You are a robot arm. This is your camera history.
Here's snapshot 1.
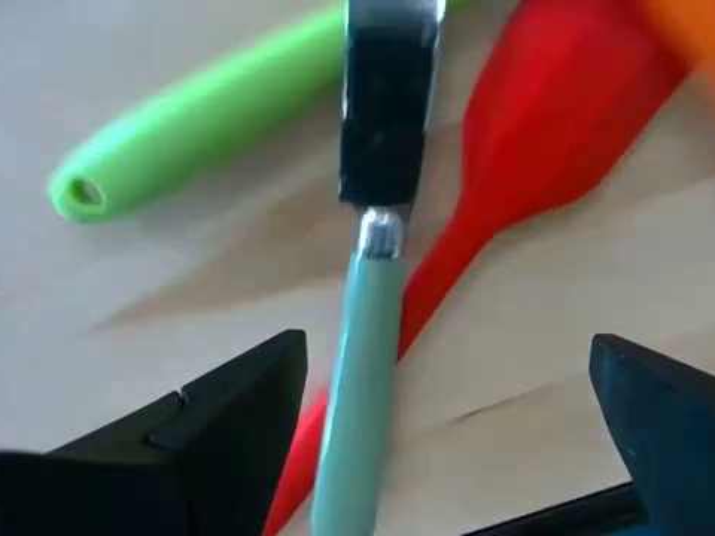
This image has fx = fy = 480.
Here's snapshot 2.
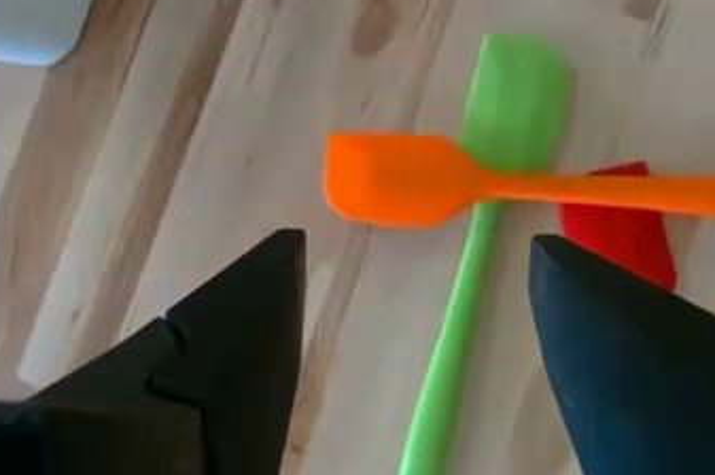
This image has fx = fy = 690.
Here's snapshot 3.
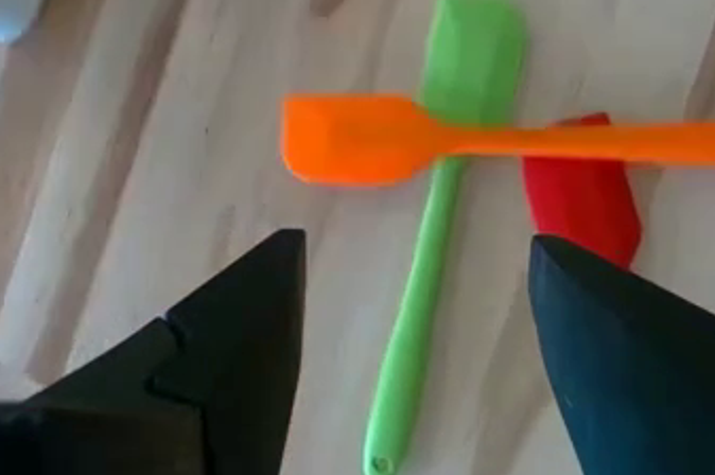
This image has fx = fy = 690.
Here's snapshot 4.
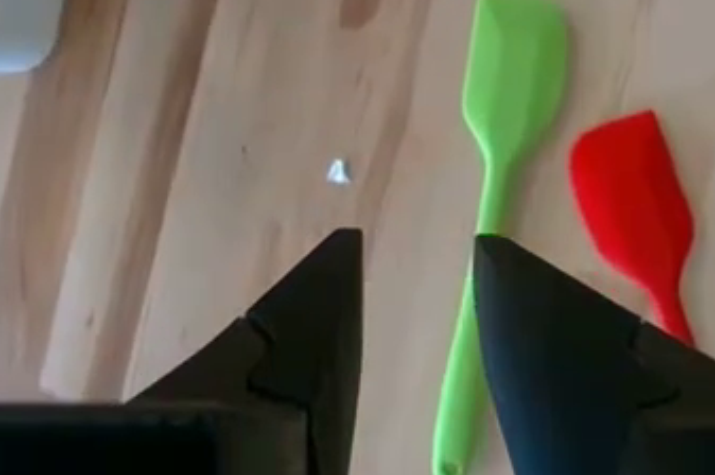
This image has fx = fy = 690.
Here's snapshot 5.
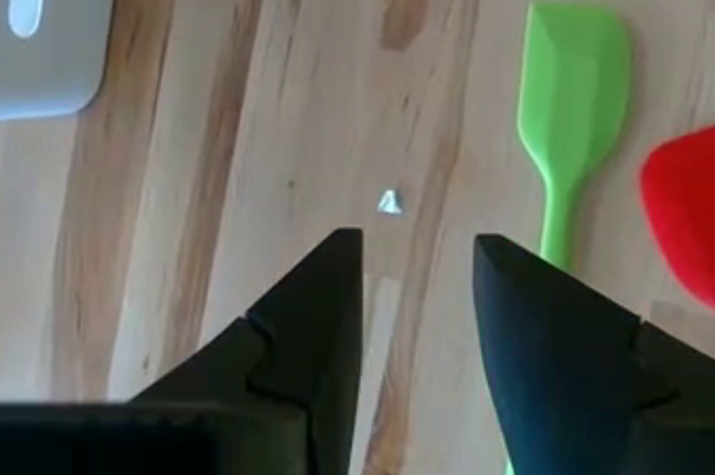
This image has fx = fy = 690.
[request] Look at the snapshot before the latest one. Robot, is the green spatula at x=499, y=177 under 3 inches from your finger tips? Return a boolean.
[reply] false
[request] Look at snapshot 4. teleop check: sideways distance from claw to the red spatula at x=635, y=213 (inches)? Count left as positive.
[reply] -4.0
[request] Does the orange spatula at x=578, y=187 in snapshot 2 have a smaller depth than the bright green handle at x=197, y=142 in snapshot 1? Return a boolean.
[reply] false
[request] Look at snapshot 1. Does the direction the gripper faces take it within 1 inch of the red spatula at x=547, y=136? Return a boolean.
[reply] false
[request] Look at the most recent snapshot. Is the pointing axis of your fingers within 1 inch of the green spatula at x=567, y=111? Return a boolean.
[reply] false
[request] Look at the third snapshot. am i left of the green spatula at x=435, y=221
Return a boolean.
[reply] true
